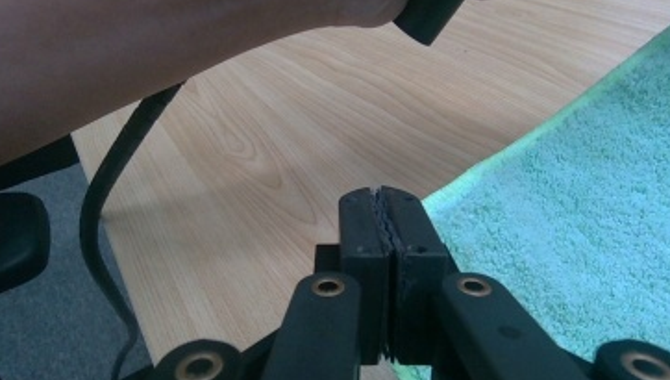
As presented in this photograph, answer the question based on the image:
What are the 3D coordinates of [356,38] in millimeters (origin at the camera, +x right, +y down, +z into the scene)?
(21, -148, 394)

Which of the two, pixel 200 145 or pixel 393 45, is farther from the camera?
pixel 393 45

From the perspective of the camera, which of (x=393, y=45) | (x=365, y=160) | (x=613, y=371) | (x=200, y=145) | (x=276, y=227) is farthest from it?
(x=393, y=45)

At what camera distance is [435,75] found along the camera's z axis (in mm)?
325

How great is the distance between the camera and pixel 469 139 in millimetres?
261

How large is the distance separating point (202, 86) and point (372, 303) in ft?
1.078

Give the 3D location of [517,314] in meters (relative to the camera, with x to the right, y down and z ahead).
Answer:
(0.029, 0.020, 0.063)

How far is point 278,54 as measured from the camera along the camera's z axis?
1.274 feet

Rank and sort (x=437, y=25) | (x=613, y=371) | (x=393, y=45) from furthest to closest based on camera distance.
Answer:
(x=393, y=45), (x=437, y=25), (x=613, y=371)

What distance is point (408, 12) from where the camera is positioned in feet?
0.563

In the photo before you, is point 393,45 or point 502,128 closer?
point 502,128

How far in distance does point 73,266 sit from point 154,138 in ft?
3.268

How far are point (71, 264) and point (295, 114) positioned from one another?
3.519 feet

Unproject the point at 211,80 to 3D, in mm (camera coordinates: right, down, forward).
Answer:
(-111, -99, 367)

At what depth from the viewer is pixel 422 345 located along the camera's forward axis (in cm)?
8.0

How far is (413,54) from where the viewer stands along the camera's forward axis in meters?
0.354

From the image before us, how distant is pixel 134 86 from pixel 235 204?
0.106 m

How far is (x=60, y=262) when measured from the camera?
1101 millimetres

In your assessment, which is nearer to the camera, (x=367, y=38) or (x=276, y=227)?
(x=276, y=227)

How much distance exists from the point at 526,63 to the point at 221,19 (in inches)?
10.45

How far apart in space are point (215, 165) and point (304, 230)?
91mm

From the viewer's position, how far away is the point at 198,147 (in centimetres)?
29.2

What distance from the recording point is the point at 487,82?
308 millimetres
